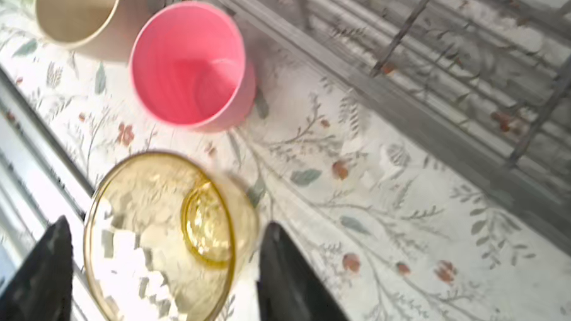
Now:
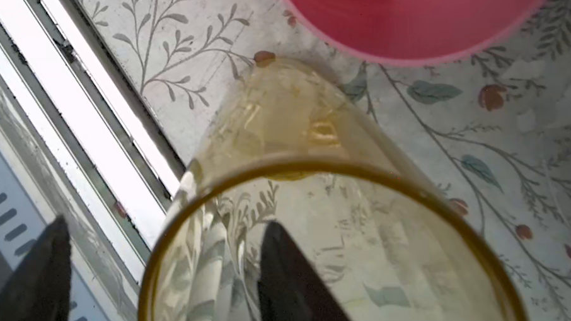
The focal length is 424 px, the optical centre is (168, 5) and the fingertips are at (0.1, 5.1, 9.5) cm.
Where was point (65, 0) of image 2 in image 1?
[79, 179]
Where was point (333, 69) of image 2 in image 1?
[242, 178]
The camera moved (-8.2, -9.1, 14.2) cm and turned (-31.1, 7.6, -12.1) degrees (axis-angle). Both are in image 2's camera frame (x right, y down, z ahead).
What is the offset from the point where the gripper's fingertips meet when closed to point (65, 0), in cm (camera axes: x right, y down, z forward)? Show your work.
In image 1: (79, 179)
Lens distortion: small, but non-square pixels can throw off triangulation
Depth ≈ 25.0 cm
Right of the camera = (x - centre x) · depth / focal length = (65 - 168) · 25.0 / 424 = -6.1 cm
Down from the camera = (y - centre y) · depth / focal length = (0 - 5) · 25.0 / 424 = -0.3 cm
Offset = (right, down, depth) - fingertips = (-6.1, -0.3, 25.0) - (0.1, 5.1, 9.5) = (-6.2, -5.4, 15.5) cm
Would closing now pinch that exact spot? no
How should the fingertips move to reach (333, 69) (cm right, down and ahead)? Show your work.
In image 1: (242, 178)
Lens distortion: small
With the camera's turn undone = (242, 178) rotated by (31.1, -7.6, 12.1) degrees = (170, -56)
Disparity in x = 170 - 333 = -163 px
Pixels from centre = 170 - 168 = 2 px
Depth = (focal length · move right - pixels from centre · move ahead) / disparity = (424 · (-8.2) - 2 · 14.2) / (-163) = (-3476.8 - 28.4) / (-163) = -3505.2 / (-163) = 21.5 cm
Right of the camera ≈ 8.4 cm
Down from the camera ≈ 3.0 cm
Offset = (right, down, depth) - fingertips = (8.4, 3.0, 21.5) - (0.1, 5.1, 9.5) = (8.3, -2.1, 12.0) cm
Would closing now pinch that exact spot? no
